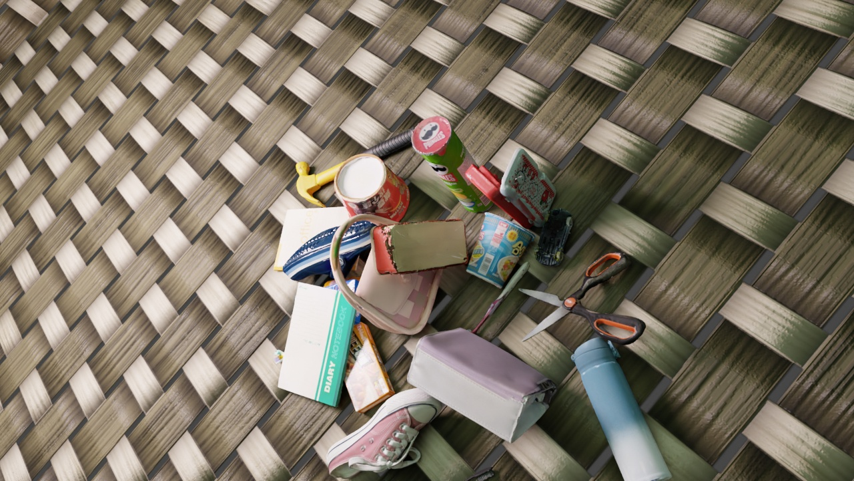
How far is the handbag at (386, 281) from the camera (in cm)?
107.4
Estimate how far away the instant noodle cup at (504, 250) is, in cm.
107.7
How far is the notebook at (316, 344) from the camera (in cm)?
116.3
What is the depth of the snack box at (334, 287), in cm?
120.0
